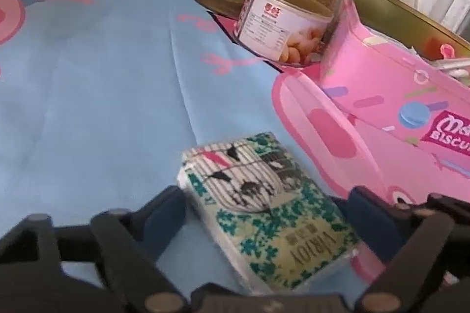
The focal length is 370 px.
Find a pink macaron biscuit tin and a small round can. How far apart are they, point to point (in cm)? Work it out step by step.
Pink macaron biscuit tin: at (450, 125), depth ≈ 28.8 cm
Small round can: at (288, 31), depth ≈ 31.1 cm
Gap in the image plane ≈ 16.0 cm
Depth gap = 31.1 - 28.8 = 2.3 cm
Distance = √(gap in the image plane² + depth gap²) = √(16.0² + 2.3²) = 16.2 cm
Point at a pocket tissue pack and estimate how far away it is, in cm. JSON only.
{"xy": [263, 213], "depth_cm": 14.1}
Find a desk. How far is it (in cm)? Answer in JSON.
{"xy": [67, 90], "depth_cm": 18.3}
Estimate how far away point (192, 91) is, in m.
0.23
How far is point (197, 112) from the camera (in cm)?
21.6
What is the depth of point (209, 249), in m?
0.14
